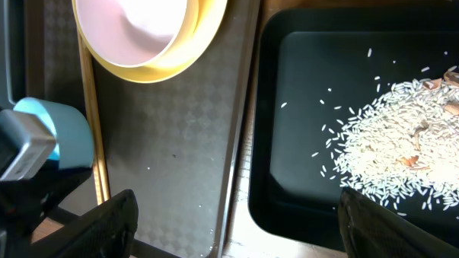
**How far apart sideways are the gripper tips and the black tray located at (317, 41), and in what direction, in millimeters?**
73 right

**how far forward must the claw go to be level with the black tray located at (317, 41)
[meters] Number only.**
0.153

